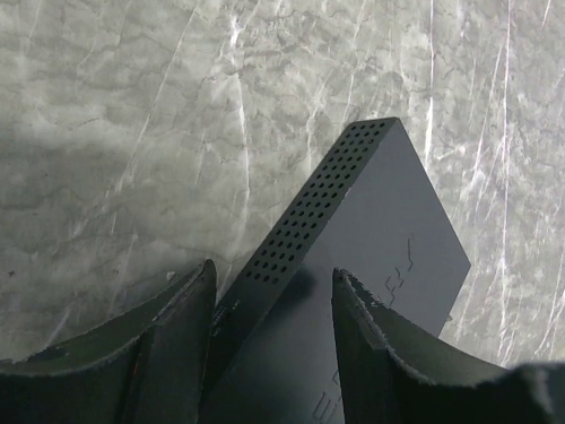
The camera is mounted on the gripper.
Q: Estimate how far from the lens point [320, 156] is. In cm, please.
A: That's 18.8 cm.
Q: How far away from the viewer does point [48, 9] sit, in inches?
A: 4.7 in.
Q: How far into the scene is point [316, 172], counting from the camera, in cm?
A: I'd say 18.3 cm.
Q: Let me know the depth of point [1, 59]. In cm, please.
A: Roughly 11.2 cm from the viewpoint.
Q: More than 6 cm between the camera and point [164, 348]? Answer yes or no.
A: Yes.
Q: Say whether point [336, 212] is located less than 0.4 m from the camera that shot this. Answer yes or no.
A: Yes.
